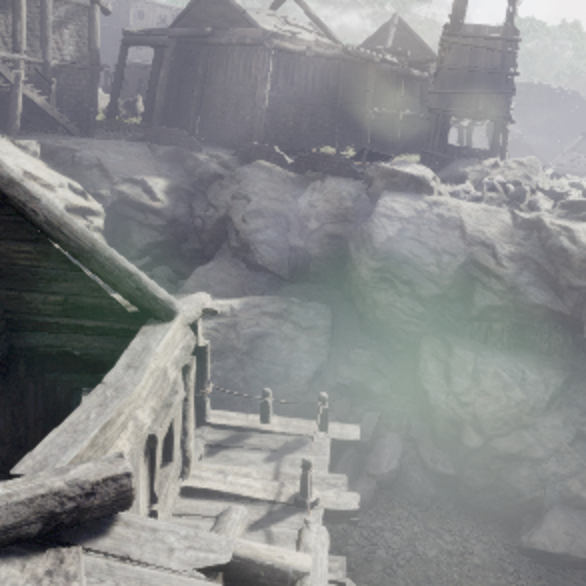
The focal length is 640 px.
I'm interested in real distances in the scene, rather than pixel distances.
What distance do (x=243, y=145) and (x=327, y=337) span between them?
14154 millimetres

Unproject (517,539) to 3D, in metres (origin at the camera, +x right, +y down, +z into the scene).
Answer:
(5.16, 5.42, 15.23)

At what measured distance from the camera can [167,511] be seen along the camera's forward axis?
1089cm

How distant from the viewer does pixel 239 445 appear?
43.6 ft

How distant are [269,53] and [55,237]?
71.1 ft

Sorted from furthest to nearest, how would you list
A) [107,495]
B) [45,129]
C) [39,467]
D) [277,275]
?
[45,129] > [277,275] > [39,467] > [107,495]

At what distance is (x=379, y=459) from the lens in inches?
646

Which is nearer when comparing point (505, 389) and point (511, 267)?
point (505, 389)

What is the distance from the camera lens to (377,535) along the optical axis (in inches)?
590

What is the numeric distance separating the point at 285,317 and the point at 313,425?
5610 millimetres

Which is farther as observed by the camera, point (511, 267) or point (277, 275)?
point (277, 275)

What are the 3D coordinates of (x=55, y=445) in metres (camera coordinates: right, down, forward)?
(-2.17, 1.33, 6.96)

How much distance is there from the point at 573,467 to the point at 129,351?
11240 mm

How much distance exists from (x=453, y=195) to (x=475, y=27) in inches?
387

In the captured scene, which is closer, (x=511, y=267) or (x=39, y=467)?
(x=39, y=467)

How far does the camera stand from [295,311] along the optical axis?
63.2 ft

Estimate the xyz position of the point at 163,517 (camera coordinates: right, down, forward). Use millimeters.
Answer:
(-1782, 3139, 10765)

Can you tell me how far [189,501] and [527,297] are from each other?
10119 millimetres

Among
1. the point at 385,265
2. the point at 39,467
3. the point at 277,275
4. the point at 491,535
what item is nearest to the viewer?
the point at 39,467

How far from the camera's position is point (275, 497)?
1161cm

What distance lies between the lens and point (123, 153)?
27414 millimetres

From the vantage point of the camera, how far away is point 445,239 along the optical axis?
18375 millimetres

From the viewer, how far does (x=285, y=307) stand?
1918 cm
